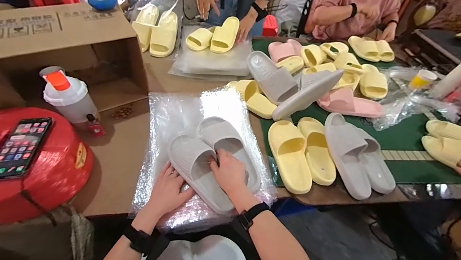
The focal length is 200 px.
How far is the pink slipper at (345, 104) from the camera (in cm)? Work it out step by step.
Edge pixels: (316, 101), (382, 109)
True span across the view ≈ 27.9 cm
Apparent span = √((382 − 316)² + (109 − 101)²) = 66 px
Depth = focal length × true span ÷ apparent span = 200 × 27.9 ÷ 66 = 84.5 cm
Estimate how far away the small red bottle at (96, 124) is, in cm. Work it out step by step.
Edge pixels: (88, 113), (100, 136)
True span across the view ≈ 8.0 cm
Apparent span = √((100 − 88)² + (136 − 113)²) = 26 px
Depth = focal length × true span ÷ apparent span = 200 × 8.0 ÷ 26 = 61.5 cm
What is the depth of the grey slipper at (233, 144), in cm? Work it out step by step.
Edge pixels: (201, 121), (260, 183)
True span across the view ≈ 26.3 cm
Apparent span = √((260 − 201)² + (183 − 121)²) = 86 px
Depth = focal length × true span ÷ apparent span = 200 × 26.3 ÷ 86 = 61.2 cm
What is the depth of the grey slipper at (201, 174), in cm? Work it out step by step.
Edge pixels: (173, 139), (233, 208)
True span across the view ≈ 25.3 cm
Apparent span = √((233 − 173)² + (208 − 139)²) = 91 px
Depth = focal length × true span ÷ apparent span = 200 × 25.3 ÷ 91 = 55.6 cm
